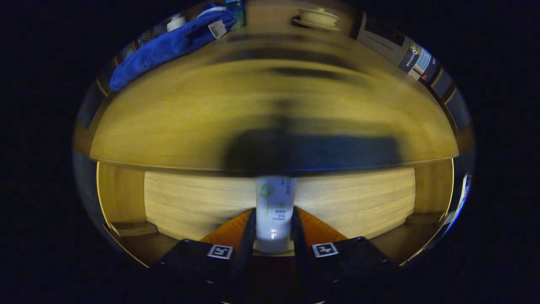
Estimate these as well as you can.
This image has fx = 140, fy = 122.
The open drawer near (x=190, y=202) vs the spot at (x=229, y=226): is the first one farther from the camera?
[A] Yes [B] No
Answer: [A] Yes
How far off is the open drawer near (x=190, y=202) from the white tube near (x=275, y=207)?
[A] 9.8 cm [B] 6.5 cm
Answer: [A] 9.8 cm
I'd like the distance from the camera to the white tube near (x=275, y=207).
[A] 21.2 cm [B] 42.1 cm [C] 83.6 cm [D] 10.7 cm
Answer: [D] 10.7 cm
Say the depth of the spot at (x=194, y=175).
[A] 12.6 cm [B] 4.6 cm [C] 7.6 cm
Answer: [A] 12.6 cm
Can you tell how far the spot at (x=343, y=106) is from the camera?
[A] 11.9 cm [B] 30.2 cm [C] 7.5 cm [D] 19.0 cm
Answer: [A] 11.9 cm
